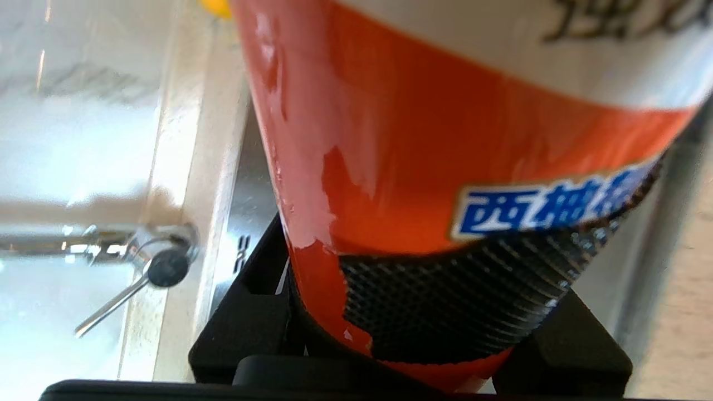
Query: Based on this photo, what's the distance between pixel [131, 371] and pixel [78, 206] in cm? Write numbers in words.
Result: twenty-five centimetres
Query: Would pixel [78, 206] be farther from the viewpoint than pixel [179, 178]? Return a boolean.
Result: false
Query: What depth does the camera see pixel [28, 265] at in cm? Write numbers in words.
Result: thirty-nine centimetres
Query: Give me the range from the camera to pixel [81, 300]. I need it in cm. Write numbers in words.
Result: forty-four centimetres
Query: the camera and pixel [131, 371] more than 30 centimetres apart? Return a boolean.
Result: true
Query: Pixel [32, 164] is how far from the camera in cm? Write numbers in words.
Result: thirty-seven centimetres
